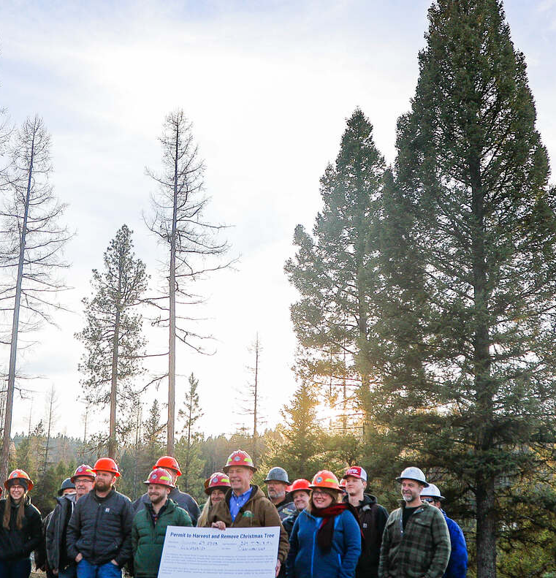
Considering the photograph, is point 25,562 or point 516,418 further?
point 516,418

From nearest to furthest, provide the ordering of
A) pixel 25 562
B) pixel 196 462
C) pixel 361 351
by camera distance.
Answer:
pixel 25 562 < pixel 361 351 < pixel 196 462

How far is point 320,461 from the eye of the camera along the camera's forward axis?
53.9 feet

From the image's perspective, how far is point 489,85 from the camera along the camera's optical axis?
52.6ft

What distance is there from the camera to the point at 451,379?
46.9ft

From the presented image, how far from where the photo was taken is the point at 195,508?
8.76 metres

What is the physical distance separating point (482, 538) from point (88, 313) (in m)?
20.9

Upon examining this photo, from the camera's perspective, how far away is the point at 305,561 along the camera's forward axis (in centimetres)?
564

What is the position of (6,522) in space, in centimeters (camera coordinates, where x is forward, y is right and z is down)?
(748, -353, 302)

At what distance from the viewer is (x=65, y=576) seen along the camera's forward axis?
6899mm

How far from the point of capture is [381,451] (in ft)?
49.2

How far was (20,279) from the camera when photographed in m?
21.2

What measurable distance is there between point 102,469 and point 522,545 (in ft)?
41.1

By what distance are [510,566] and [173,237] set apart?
15081 mm

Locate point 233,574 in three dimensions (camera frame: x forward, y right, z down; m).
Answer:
(5.70, -0.44, 2.83)

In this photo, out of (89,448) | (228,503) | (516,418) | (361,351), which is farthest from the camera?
(89,448)

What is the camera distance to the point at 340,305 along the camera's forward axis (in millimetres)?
22597

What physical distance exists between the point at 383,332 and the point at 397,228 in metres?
3.14

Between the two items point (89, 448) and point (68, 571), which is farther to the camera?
point (89, 448)

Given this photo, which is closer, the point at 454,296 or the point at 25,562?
the point at 25,562

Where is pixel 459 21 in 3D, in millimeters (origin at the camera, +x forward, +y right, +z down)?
(16809, 5484, -8090)

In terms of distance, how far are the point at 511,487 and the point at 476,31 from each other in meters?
12.9

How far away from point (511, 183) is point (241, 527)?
13.1m
